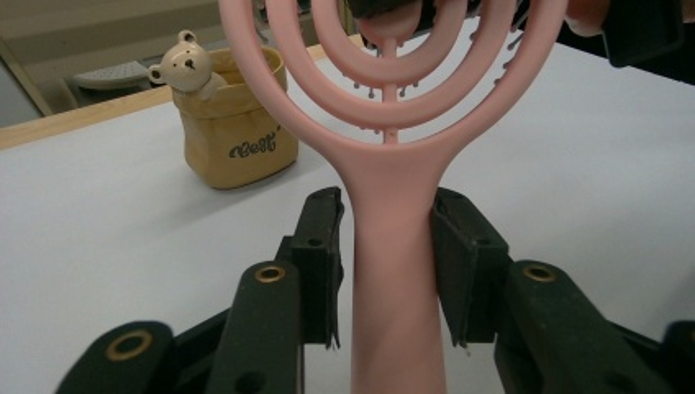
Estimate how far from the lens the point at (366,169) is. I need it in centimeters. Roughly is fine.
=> 8 centimeters
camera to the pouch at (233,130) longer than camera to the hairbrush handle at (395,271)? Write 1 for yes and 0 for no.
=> 1
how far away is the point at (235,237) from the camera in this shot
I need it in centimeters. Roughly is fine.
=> 23 centimeters
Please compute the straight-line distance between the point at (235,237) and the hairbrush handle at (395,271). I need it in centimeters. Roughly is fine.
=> 17 centimeters
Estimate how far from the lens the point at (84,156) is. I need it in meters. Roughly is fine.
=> 0.30 meters
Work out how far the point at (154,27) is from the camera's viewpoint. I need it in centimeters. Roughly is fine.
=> 122 centimeters
